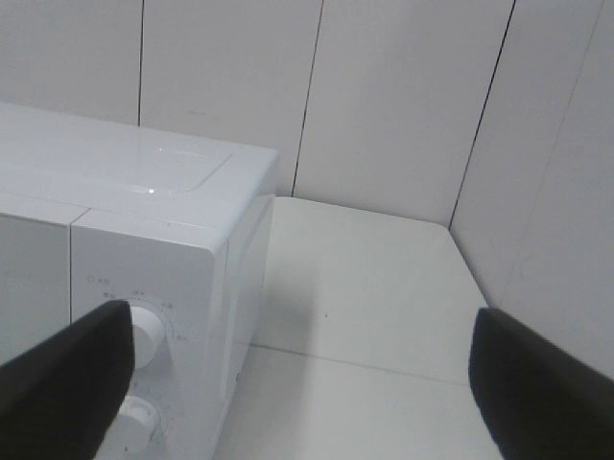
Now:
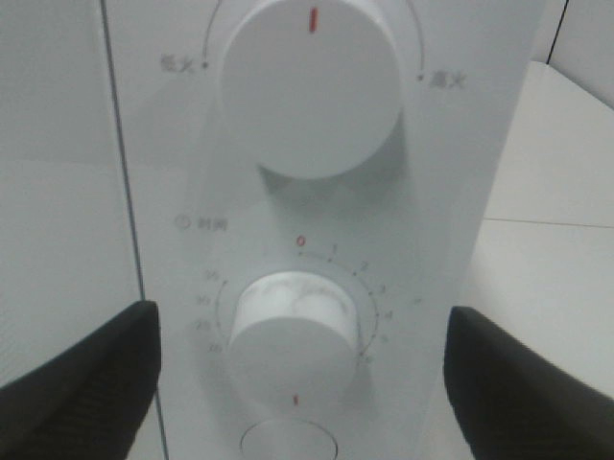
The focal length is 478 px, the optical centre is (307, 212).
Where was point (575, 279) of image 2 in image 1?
[365, 406]
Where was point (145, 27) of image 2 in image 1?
[85, 312]
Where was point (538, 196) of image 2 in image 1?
[376, 342]
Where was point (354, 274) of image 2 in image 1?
[157, 399]
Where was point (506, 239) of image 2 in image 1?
[336, 372]
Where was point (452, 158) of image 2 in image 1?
[188, 361]
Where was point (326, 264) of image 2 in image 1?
[146, 394]
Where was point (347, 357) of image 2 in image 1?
[145, 433]
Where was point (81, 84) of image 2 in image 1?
[62, 325]
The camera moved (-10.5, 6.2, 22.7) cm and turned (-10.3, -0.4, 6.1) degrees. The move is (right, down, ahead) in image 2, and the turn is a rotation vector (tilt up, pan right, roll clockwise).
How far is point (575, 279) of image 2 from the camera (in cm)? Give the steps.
Match in image 1: (365, 406)
Lens distortion: small
With the camera's turn undone = (365, 406) rotated by (10.3, 0.4, -6.1) degrees = (380, 305)
Shift in x = 380 - 575 = -195 px
Pixels from centre = 380 - 307 = 73 px
Depth = (focal length * move right - pixels from centre * move ahead) / shift = (478 * (-10.5) - 73 * 22.7) / (-195) = (-5019 - 1657.1) / (-195) = -6676.1 / (-195) = 34.2 cm
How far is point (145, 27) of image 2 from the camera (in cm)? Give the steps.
Match in image 1: (85, 312)
Lens distortion: small
With the camera's turn undone = (85, 312) rotated by (10.3, 0.4, -6.1) degrees = (102, 247)
Shift in y = 247 - 27 = 220 px
Pixels from centre = 247 - 212 = 35 px
Depth = (focal length * move down - pixels from centre * move ahead) / shift = (478 * 6.2 - 35 * 22.7) / 220 = (2963.6 - 794.5) / 220 = 2169.1 / 220 = 9.9 cm
